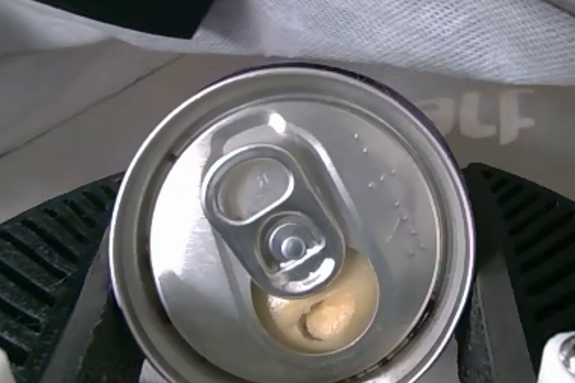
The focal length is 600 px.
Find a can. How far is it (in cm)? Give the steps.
Location: (294, 239)
Endpoints: (110, 246), (473, 246)
Span in the image = 473 - 110 = 363 px
Real span ~ 5.4 cm
Distance = focal length * real span / span in the image = 600 * 5.4 / 363 = 8.9 cm
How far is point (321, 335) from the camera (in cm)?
9.0
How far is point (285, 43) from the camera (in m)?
0.165
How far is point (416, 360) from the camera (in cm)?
9.1
